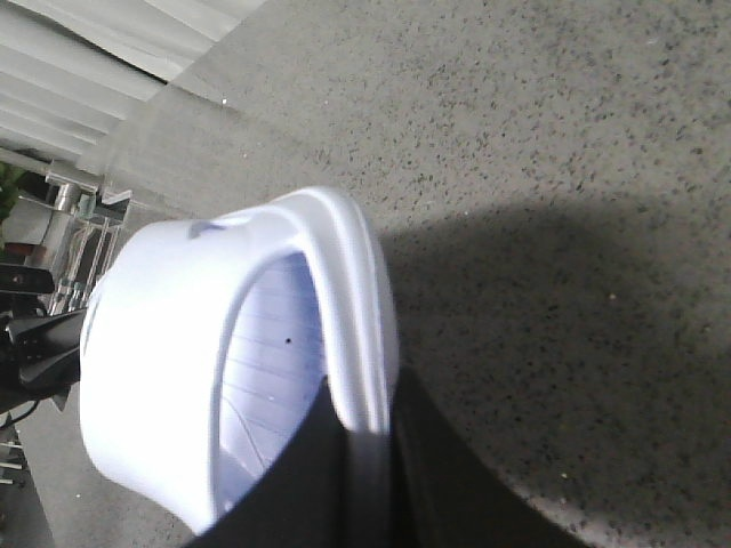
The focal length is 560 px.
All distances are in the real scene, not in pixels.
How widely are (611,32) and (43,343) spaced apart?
0.41 metres

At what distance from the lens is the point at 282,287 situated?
17.0 cm

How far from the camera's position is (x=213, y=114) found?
65.2cm

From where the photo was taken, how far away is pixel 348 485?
7.4 centimetres

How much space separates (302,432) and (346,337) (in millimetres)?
17

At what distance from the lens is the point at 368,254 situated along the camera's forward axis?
10.6 centimetres

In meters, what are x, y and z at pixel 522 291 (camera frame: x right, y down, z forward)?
(0.061, 0.012, 0.225)

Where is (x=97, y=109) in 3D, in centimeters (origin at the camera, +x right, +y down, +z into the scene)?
(-52.9, -29.8, 109.6)

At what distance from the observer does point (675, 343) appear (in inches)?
6.82

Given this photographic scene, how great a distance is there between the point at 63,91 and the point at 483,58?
100.1 centimetres

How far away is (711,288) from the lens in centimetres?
17.0

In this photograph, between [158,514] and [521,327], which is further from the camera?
[158,514]

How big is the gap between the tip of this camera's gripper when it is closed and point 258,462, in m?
0.06

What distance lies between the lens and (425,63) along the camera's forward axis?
1.080 feet

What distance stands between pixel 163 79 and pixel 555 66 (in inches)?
31.84

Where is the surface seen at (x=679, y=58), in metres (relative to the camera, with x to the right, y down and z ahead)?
(0.110, -0.073, 0.201)

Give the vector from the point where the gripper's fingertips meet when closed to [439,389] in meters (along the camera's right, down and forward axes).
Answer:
(0.030, 0.024, 0.127)

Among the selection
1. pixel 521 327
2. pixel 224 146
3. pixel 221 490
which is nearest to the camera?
pixel 221 490

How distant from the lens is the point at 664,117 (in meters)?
0.20

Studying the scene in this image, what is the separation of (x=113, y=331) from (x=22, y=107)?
1.30m

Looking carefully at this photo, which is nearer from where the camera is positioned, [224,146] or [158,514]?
[158,514]

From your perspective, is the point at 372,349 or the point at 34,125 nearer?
the point at 372,349

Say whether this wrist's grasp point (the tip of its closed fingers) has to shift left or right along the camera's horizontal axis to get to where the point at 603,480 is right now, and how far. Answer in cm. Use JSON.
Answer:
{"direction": "right", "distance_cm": 7.3}

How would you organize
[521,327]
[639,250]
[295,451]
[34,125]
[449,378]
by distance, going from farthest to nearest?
[34,125] → [449,378] → [521,327] → [639,250] → [295,451]

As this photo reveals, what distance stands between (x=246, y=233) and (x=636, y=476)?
5.37 inches

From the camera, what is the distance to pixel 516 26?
275mm

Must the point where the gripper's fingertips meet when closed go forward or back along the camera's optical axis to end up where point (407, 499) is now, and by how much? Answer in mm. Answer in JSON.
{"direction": "back", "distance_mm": 47}
